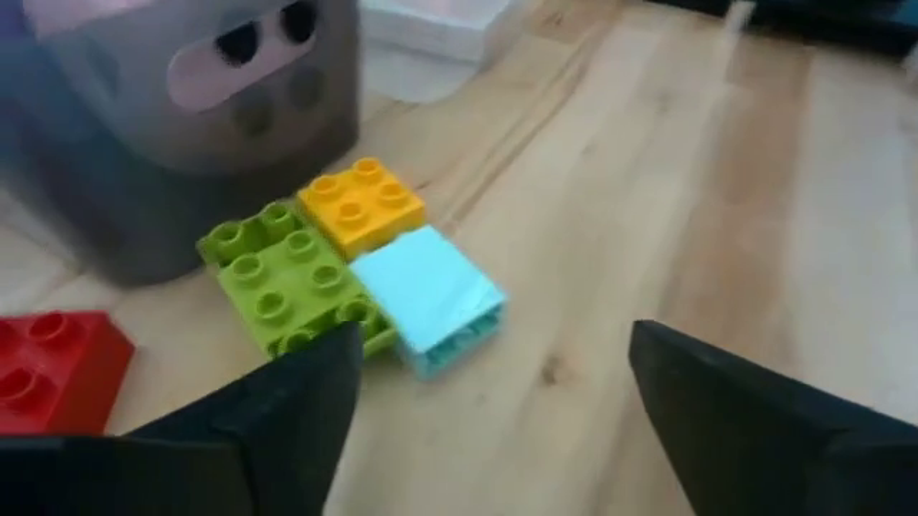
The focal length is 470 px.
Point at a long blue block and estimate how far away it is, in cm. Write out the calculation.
Location: (438, 295)
Edges: (401, 235), (469, 352)
Size in pixels = √((469 − 401)² + (352 − 235)²) = 135 px
Actual size ≈ 4.3 cm
Depth = focal length × actual size / size in pixels = 470 × 4.3 / 135 = 15.0 cm
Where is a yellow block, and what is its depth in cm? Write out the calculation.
Location: (365, 208)
Edges: (320, 226), (402, 185)
Size in pixels = √((402 − 320)² + (226 − 185)²) = 92 px
Actual size ≈ 3.2 cm
Depth = focal length × actual size / size in pixels = 470 × 3.2 / 92 = 16.3 cm
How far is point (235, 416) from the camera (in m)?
0.062
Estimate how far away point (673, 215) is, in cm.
18.8
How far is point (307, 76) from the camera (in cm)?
16.7
